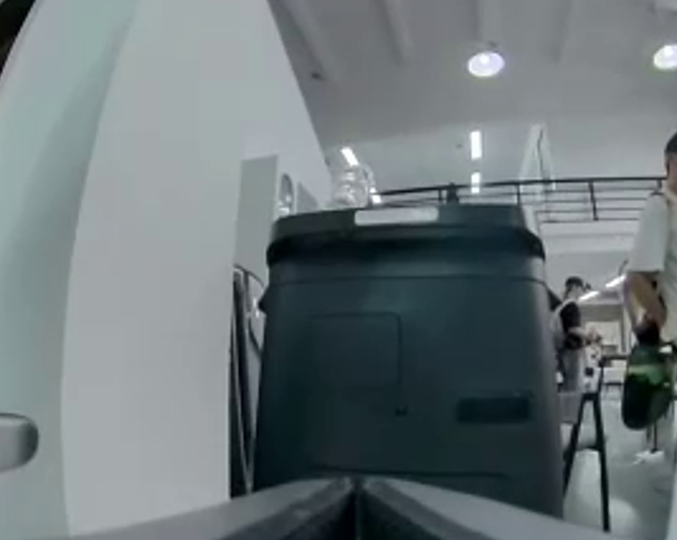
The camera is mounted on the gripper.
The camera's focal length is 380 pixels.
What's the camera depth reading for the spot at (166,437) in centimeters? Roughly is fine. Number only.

36

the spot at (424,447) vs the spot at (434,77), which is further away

spot at (434,77)

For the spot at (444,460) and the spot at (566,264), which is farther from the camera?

spot at (566,264)

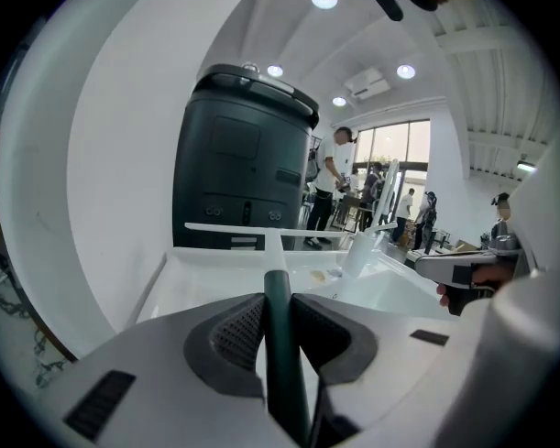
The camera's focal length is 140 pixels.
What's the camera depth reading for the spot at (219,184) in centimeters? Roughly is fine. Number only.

42

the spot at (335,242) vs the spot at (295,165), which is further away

spot at (335,242)

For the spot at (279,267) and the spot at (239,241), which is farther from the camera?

spot at (239,241)

